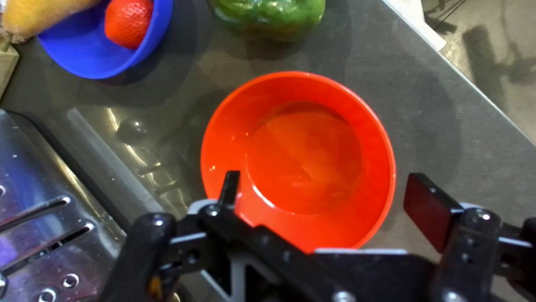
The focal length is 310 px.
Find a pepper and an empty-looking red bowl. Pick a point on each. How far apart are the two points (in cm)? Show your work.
Pepper: at (270, 16), depth ~ 17.1 cm
Empty-looking red bowl: at (302, 160), depth ~ 25.6 cm
Gap in the image plane ~ 8.6 cm
Depth gap = 25.6 - 17.1 = 8.5 cm
Straight-line distance = sqrt(gap in the image plane**2 + depth gap**2) = sqrt(8.6**2 + 8.5**2) = 12.1 cm
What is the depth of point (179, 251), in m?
0.109
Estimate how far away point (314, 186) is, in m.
0.257
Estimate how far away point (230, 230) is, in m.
0.104
